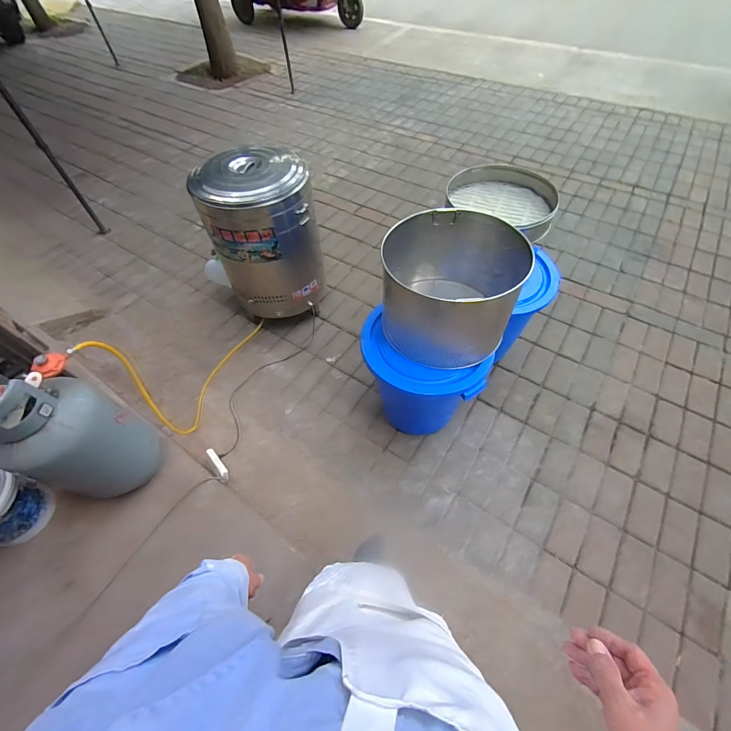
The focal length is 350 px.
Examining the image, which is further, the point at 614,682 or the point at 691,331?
the point at 691,331

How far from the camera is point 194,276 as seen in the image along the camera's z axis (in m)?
2.494

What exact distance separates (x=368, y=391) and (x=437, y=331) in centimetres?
71.4

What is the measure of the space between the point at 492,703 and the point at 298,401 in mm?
1669

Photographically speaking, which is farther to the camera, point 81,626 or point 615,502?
point 615,502

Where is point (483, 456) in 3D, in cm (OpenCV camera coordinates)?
(57.8, 43.8, 168.3)

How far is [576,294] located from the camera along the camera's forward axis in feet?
7.498

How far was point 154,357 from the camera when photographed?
212.5cm

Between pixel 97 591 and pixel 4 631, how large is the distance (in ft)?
0.810

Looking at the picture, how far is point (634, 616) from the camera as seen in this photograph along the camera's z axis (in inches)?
50.39

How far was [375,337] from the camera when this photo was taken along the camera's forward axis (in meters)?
1.412

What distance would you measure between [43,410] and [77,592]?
700mm

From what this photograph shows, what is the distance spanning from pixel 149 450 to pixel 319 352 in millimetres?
986

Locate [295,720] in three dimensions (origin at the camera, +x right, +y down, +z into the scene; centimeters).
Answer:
(-3.5, 17.6, 17.4)

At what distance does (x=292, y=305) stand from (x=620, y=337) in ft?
6.605

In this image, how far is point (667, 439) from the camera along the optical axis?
167.1 centimetres

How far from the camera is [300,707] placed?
0.183 m

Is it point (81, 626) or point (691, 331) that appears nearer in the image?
point (81, 626)

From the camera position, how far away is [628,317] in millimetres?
2130

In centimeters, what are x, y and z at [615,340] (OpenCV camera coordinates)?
(149.3, -15.0, 204.0)

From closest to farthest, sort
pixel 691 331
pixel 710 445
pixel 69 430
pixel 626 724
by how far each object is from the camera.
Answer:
pixel 626 724 → pixel 69 430 → pixel 710 445 → pixel 691 331

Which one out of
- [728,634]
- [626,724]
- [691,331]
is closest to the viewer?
[626,724]

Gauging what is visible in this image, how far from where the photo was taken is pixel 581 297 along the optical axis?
2.269 m
